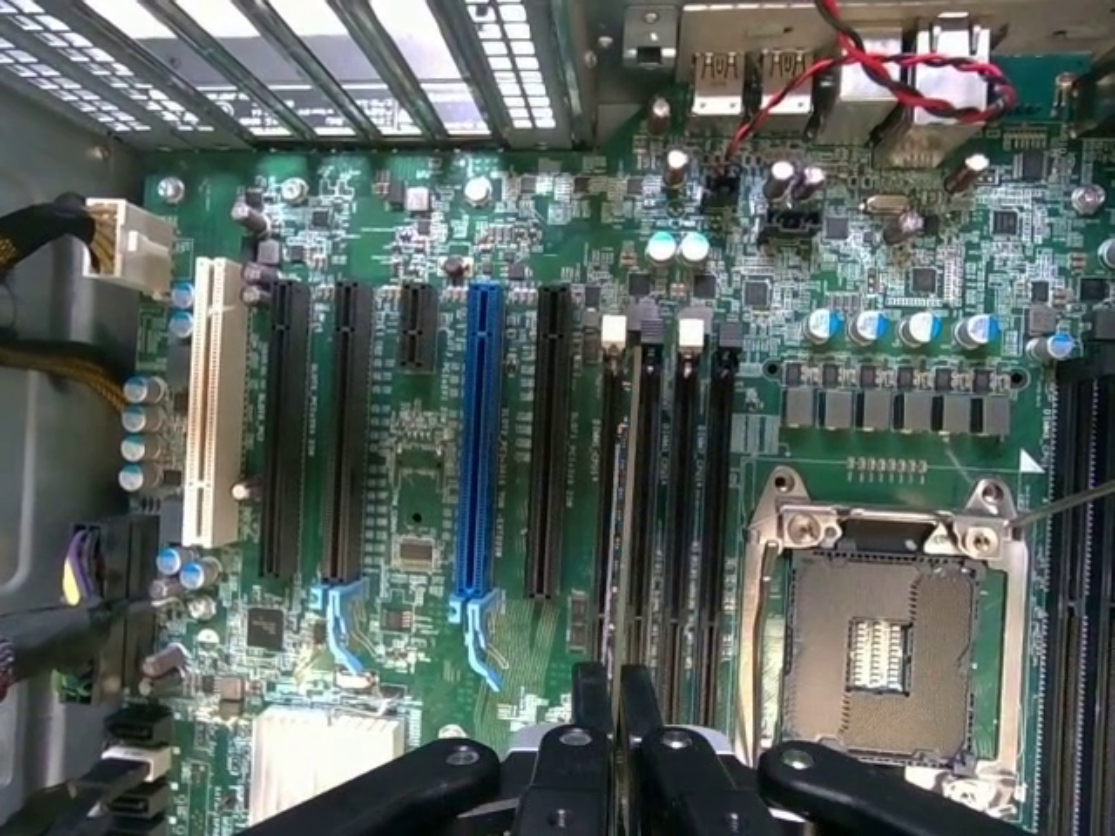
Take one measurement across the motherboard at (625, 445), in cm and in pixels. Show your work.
Real span ≈ 27.4 cm
Endpoints: (126, 450), (1063, 442)
Span in the image = sqrt((1063 - 126)^2 + (450 - 442)^2) = 937 px
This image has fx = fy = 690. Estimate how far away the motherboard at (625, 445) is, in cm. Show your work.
Distance = focal length * real span / span in the image = 690 * 27.4 / 937 = 20.2 cm
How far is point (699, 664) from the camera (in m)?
0.197
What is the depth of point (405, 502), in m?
0.210
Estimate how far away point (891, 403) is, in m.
0.191
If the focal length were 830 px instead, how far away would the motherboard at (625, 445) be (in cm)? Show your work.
Distance = focal length * real span / span in the image = 830 * 27.4 / 937 = 24.3 cm
